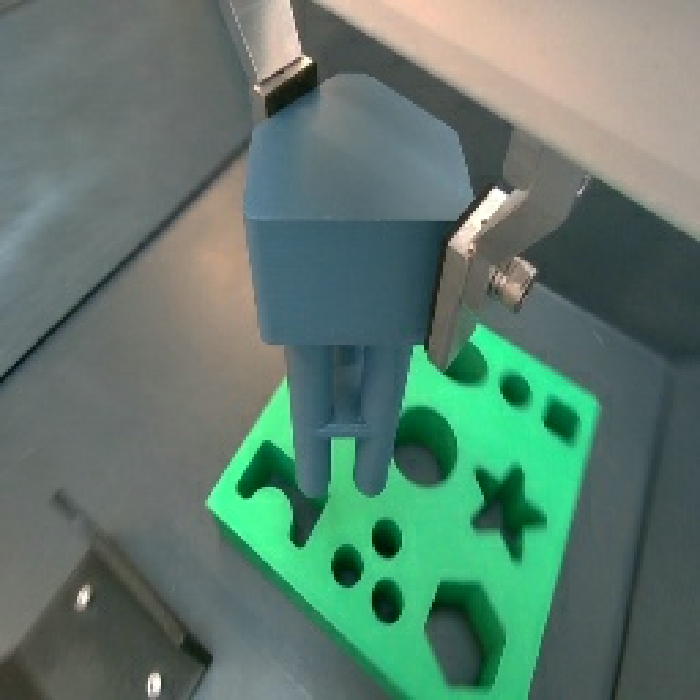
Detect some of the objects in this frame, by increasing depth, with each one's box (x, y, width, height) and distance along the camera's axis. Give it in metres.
- green shape sorting board: [208, 328, 391, 372], 0.291 m
- black metal bracket: [0, 492, 211, 208], 0.304 m

